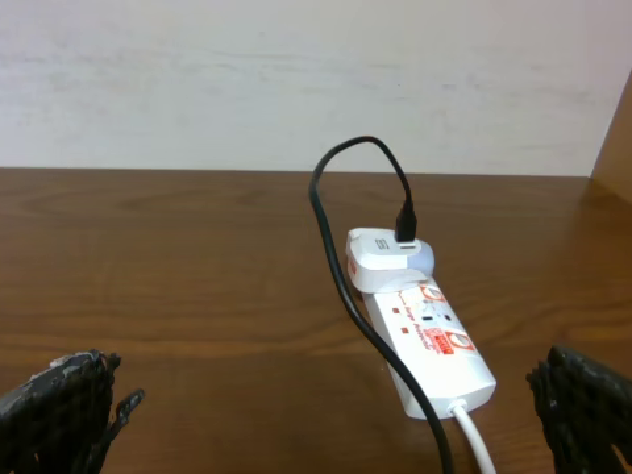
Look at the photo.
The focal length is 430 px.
Question: Could you estimate how far the spot at pixel (52, 341) is from the camera? Answer in cm.
Answer: 32.2

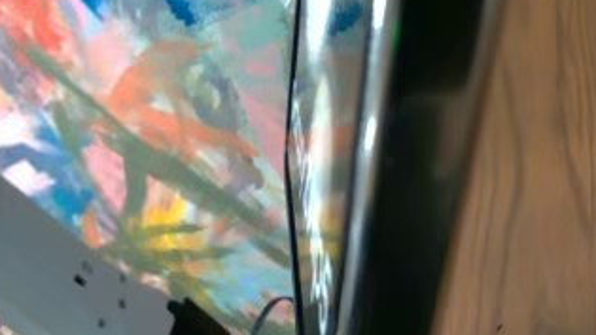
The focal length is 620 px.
Question: Could you estimate how far the spot at pixel (105, 233) is from the camera? Answer in cm.
Answer: 133.1

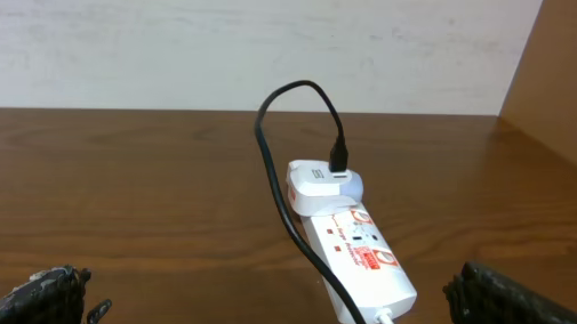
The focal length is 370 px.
Question: Could you estimate how far the spot at pixel (32, 299) is from the camera? Answer in cm.
Answer: 7.2

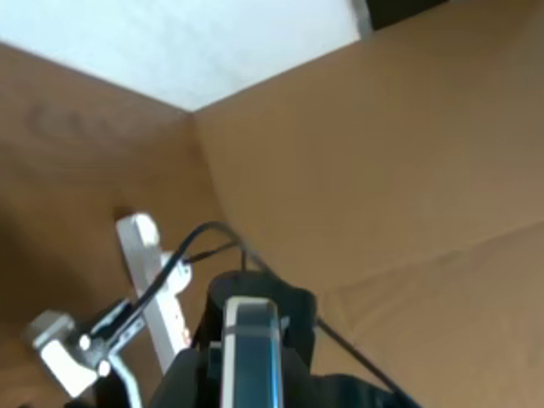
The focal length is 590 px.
Question: Could you estimate how far the spot at pixel (541, 91) is from the camera? Answer in cm.
Answer: 97.0

